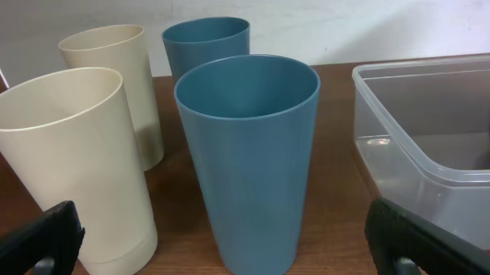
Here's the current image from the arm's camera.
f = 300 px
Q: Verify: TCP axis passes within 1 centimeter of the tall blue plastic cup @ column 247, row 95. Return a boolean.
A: False
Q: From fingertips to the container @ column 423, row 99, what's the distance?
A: 36 centimeters.
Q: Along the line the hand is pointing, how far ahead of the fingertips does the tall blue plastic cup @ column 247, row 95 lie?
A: 15 centimeters.
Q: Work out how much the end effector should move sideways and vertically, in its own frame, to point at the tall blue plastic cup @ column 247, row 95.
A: Right: 2 centimeters; down: 2 centimeters.
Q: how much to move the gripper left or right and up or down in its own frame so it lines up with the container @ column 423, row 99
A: Right: 24 centimeters; down: 7 centimeters.
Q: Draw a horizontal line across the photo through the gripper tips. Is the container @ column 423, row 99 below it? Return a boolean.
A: False.
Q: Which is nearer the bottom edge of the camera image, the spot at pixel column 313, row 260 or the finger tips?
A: The spot at pixel column 313, row 260.
